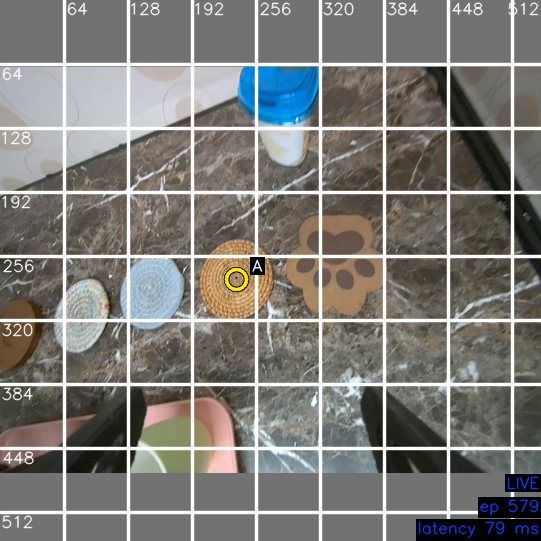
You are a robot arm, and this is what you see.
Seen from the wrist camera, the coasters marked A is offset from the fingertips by 2.1cm to the left.
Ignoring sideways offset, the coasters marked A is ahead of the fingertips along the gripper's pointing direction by 21.3cm.
